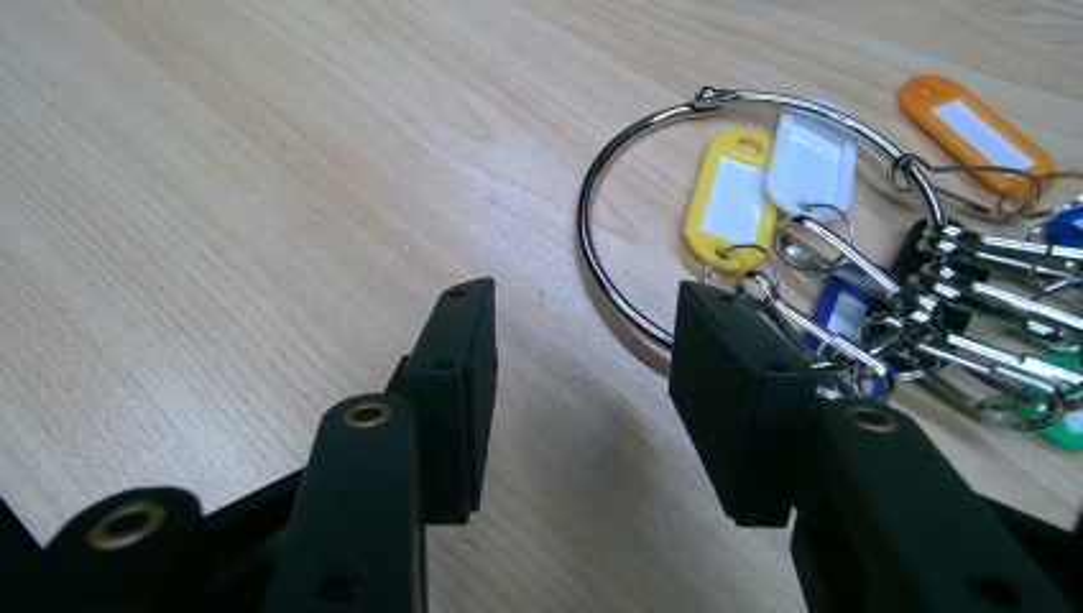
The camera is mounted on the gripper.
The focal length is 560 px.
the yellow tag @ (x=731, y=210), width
21 mm
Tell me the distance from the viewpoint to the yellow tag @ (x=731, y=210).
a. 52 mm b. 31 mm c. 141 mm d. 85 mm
c.
